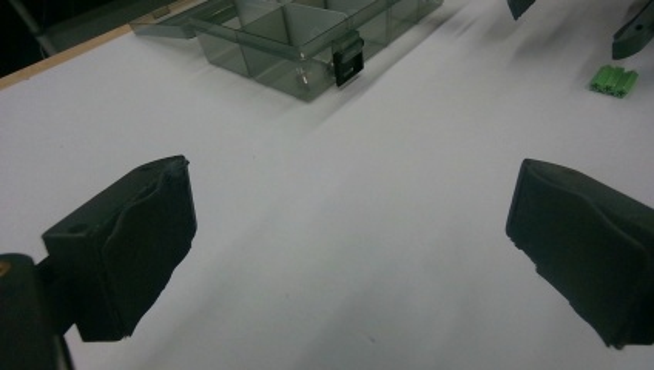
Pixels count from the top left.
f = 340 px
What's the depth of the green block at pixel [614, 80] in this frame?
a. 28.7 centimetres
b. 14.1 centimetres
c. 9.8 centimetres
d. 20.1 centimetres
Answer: d
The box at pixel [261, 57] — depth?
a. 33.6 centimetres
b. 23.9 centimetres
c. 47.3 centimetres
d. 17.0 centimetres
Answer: b
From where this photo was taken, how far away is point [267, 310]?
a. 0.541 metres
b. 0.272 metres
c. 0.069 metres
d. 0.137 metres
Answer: d
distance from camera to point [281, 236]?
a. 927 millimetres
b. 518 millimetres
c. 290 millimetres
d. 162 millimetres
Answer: d
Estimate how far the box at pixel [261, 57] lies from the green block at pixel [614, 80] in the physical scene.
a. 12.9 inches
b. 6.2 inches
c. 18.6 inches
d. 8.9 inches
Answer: d
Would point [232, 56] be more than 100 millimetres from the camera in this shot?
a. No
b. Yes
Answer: b
